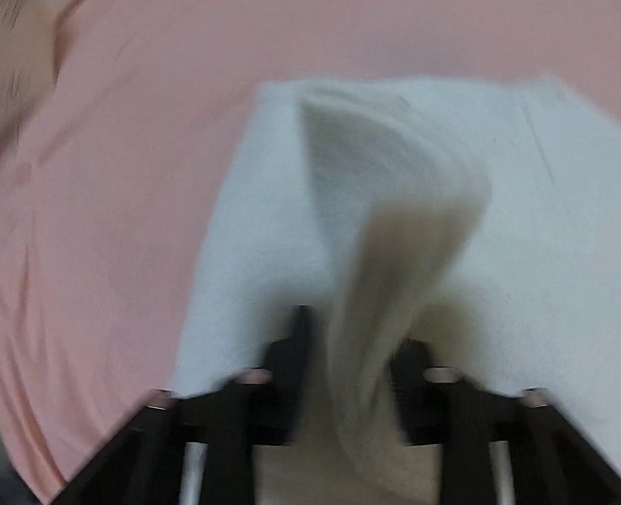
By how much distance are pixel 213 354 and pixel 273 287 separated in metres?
0.049

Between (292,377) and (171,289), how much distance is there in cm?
11.7

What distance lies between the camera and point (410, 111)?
14.9 cm

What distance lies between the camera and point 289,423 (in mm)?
69

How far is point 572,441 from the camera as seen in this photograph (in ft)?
0.134

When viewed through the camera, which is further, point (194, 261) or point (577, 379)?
point (194, 261)

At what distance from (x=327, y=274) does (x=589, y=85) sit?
23.5cm

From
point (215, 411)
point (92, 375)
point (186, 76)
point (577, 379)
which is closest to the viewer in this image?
point (215, 411)

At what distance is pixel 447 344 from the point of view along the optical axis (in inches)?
4.74

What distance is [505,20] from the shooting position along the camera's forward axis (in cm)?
16.6

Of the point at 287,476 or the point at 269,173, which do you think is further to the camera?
the point at 269,173

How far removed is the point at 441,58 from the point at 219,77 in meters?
0.163

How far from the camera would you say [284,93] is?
0.176 meters

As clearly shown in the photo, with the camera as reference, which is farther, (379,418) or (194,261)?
(194,261)

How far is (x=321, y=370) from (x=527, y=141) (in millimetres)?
153

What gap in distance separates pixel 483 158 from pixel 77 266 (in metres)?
0.273

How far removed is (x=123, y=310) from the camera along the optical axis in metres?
0.169

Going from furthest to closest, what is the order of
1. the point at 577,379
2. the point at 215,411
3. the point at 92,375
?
the point at 92,375, the point at 577,379, the point at 215,411

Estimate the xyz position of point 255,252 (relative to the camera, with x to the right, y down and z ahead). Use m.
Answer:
(-0.025, 0.000, 0.144)

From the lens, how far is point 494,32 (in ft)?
0.541

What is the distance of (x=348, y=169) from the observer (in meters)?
0.142

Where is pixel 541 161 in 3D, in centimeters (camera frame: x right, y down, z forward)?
(11.9, -4.7, 12.6)

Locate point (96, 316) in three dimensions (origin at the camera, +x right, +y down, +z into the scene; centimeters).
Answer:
(-14.5, 4.4, 17.2)
